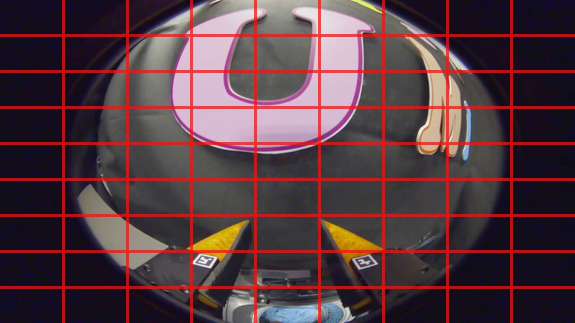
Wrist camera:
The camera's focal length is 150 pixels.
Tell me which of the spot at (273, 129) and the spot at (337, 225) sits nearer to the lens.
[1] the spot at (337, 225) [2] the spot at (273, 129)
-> 2
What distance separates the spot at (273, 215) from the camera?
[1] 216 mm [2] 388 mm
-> 1
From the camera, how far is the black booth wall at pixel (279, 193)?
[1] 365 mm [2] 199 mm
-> 2
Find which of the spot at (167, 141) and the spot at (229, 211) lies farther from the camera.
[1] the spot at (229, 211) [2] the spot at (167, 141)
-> 1
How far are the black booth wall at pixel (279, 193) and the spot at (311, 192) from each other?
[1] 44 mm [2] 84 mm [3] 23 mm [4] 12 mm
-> 1
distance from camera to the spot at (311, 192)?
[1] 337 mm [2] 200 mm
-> 2
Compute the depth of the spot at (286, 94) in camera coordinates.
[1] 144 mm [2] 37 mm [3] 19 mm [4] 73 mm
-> 1
